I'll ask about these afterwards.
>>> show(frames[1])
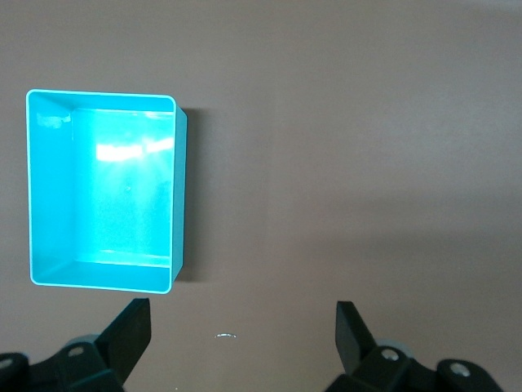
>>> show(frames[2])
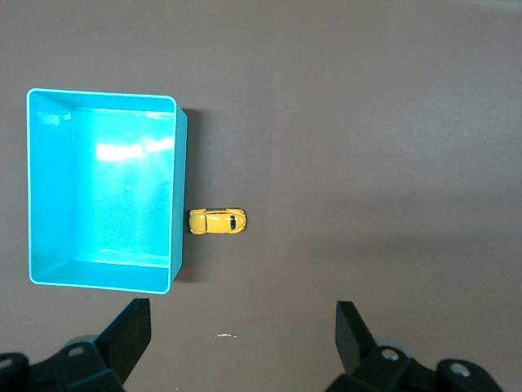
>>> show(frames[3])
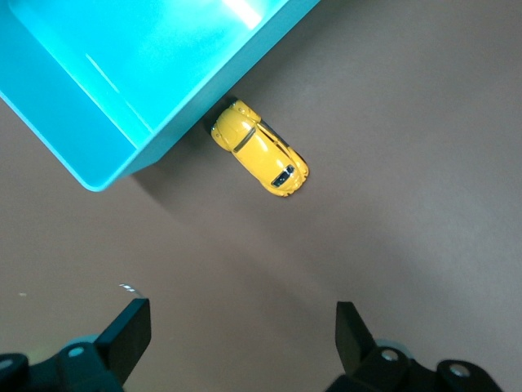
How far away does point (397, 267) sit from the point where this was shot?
~13.4 inches
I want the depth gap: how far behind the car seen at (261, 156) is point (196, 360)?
~3.8 inches
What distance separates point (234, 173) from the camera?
~13.3 inches
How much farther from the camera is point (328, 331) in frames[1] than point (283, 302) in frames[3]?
10.3 inches
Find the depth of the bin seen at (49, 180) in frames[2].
~21.6 inches
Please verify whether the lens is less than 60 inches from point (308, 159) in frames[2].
Yes
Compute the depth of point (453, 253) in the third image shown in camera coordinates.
~13.0 inches
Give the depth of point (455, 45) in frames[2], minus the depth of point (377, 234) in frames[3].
9.1 inches
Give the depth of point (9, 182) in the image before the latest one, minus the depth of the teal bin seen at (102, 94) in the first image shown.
4.5 inches
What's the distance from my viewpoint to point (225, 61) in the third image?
~8.8 inches
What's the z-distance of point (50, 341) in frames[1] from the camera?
~25.4 inches
